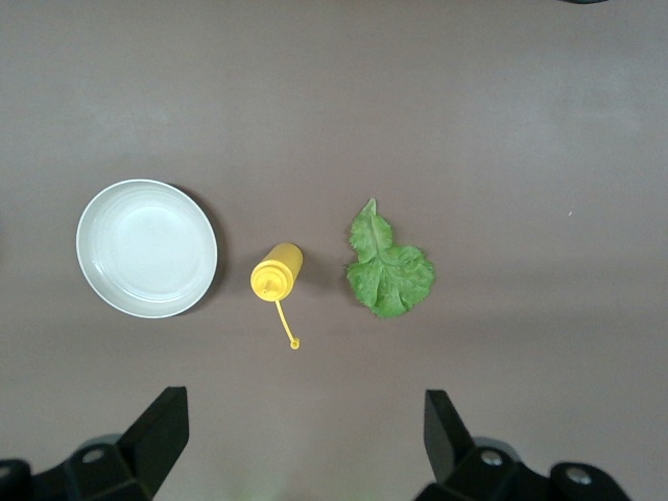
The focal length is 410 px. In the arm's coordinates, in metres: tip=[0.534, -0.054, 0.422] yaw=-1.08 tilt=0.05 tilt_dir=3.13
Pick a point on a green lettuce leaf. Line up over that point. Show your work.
Green lettuce leaf: pixel (390, 277)
Where the gripper would land: (332, 247)
Error right in the picture ≈ 0.083 m
Error up in the picture ≈ -0.041 m
Picture right, in the arm's axes = (cos(yaw), sin(yaw)) = (cos(-1.08), sin(-1.08)) = (0.471, -0.882)
Picture up, in the arm's axes = (-sin(yaw), cos(yaw)) = (0.882, 0.471)
Move = error right × picture right + error up × picture up = 0.083 × (0.471, -0.882) + (-0.041) × (0.882, 0.471) = (0.003, -0.093) m
Goal = tip + move = (0.534, -0.054) + (0.003, -0.093) = (0.537, -0.147) m
Length of the move = √(0.003² + (-0.093)²) = 0.093 m
Already lined up (within 0.02 m)? 0.093 ≥ 0.02, so no
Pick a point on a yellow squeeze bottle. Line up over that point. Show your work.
Yellow squeeze bottle: pixel (275, 276)
Where the gripper would land: (332, 247)
Error right in the picture ≈ -0.059 m
Error up in the picture ≈ -0.007 m
Picture right, in the arm's axes = (cos(yaw), sin(yaw)) = (cos(-1.08), sin(-1.08)) = (0.471, -0.882)
Picture up, in the arm's axes = (-sin(yaw), cos(yaw)) = (0.882, 0.471)
Move = error right × picture right + error up × picture up = -0.059 × (0.471, -0.882) + (-0.007) × (0.882, 0.471) = (-0.034, 0.049) m
Goal = tip + move = (0.534, -0.054) + (-0.034, 0.049) = (0.500, -0.005) m
Length of the move = √((-0.034)² + 0.049²) = 0.060 m
Already lined up (within 0.02 m)? 0.060 ≥ 0.02, so no
